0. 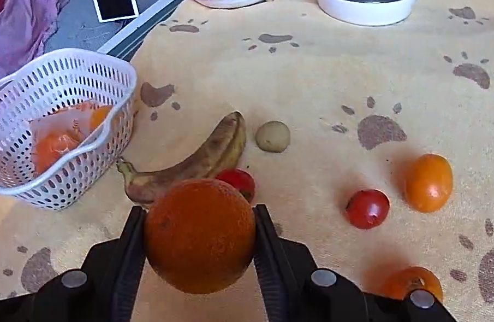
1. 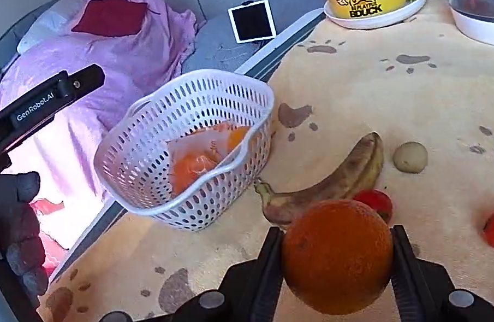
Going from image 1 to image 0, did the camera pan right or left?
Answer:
Right
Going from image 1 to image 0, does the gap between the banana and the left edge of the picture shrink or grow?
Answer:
Shrink
